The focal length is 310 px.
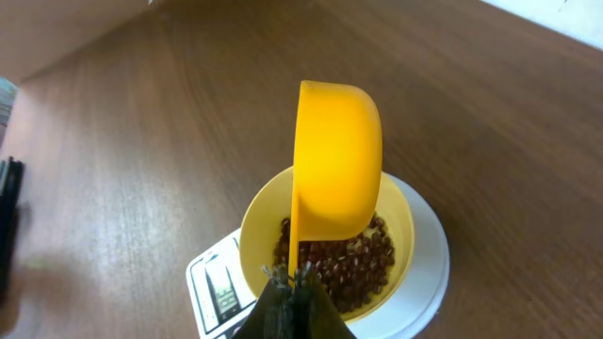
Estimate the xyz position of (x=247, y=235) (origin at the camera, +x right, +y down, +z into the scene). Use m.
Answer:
(-0.038, 0.049, 0.225)

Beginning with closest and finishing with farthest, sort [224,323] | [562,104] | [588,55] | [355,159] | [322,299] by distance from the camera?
[322,299], [355,159], [224,323], [562,104], [588,55]

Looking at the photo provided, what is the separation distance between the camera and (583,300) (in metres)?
0.211

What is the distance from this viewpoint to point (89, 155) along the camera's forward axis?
19.26 inches

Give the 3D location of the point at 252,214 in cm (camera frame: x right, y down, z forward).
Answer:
(-3.6, 3.4, 23.3)

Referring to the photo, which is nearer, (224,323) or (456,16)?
(224,323)

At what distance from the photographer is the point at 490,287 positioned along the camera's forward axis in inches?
9.11

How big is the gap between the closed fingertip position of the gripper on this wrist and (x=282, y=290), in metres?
0.021

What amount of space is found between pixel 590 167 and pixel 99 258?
509 mm

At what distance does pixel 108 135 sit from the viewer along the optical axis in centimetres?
50.5

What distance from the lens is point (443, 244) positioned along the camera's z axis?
22.6 cm

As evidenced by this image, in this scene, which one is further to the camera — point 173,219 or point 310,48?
point 310,48

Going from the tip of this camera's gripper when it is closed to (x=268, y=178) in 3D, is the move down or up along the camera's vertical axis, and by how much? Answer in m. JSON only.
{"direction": "up", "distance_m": 0.024}

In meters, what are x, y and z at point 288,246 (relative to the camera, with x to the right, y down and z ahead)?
(-0.008, 0.061, 0.243)

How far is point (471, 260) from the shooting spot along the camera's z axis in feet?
0.805

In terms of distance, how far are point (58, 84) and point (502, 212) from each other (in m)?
0.863

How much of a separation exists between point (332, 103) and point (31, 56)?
3.114 ft

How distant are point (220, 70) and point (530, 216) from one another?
464 millimetres

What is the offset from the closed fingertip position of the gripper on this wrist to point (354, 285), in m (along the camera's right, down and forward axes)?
(0.039, 0.047, 0.119)

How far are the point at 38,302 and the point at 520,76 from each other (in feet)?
1.977

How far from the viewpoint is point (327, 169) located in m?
0.099

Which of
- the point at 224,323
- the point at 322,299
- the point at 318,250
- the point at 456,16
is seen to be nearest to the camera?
the point at 322,299

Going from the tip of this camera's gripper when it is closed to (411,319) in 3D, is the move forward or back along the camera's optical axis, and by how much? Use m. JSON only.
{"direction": "forward", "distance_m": 0.109}

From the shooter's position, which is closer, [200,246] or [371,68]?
[200,246]

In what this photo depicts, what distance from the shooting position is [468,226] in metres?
0.260

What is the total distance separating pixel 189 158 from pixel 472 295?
1.151 ft

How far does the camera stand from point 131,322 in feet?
0.994
